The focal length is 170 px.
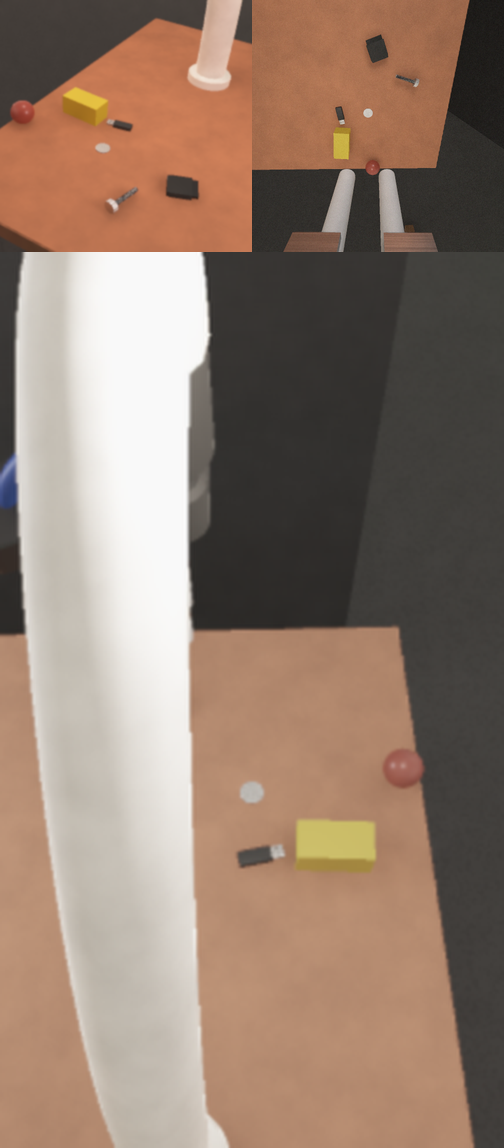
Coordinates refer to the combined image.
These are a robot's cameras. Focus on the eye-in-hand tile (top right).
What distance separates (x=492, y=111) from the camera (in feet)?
2.283

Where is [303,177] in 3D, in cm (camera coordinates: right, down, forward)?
(-61.1, 41.9, 136.1)

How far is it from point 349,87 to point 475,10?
0.808m

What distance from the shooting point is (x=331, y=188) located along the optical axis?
1427mm

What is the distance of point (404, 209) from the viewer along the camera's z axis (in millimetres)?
1577

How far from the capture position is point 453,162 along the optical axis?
4.595 ft

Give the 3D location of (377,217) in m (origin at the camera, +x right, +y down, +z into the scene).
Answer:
(-0.010, 0.871, 1.599)

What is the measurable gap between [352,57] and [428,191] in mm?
1450

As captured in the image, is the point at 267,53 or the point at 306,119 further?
the point at 306,119

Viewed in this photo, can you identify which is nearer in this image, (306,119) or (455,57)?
(455,57)

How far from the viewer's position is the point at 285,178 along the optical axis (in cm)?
135.4

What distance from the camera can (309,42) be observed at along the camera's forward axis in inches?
13.76

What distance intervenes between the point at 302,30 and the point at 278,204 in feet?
5.257

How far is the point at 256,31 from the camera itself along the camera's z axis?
1.099 feet

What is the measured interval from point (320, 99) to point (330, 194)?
1.273 metres

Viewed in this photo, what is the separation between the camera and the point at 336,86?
0.388 metres
